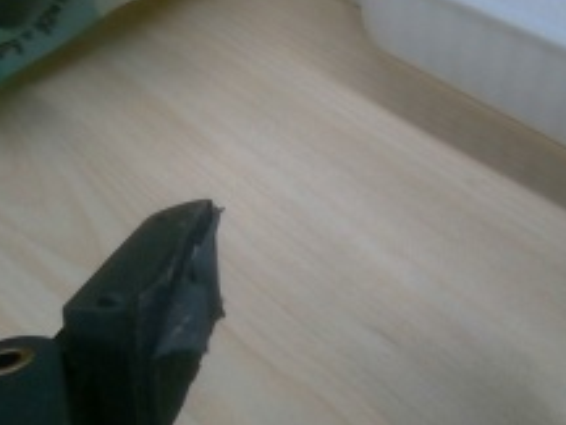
Estimate how far from the lens pixel (17, 371) is. -> 6.5 centimetres.
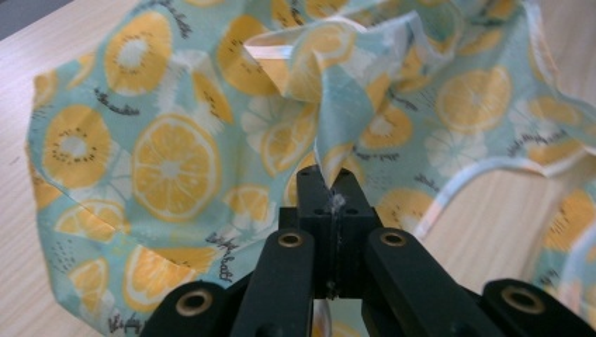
Estimate how far from the lens pixel (49, 219) is. -> 18.9 centimetres.
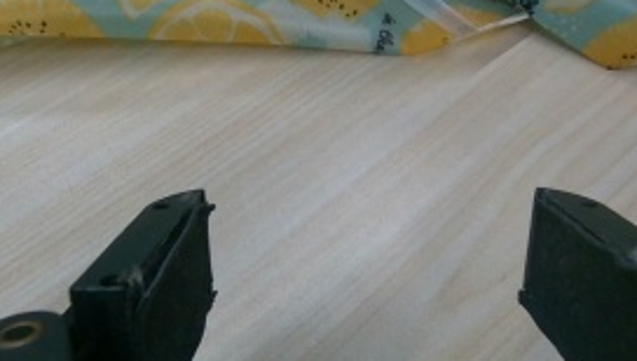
Estimate how far from the lens pixel (148, 15) is. -> 16.5 centimetres.
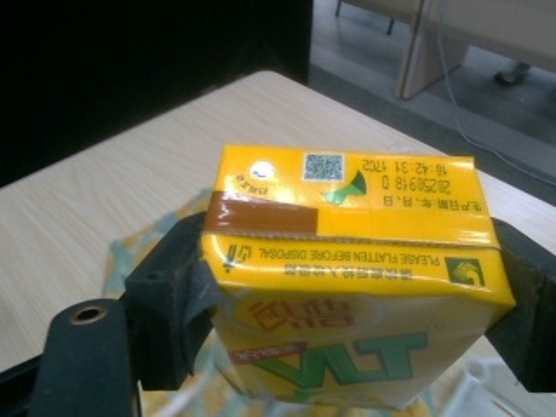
Estimate how far from the lens pixel (506, 200) is. -> 41.7 centimetres.
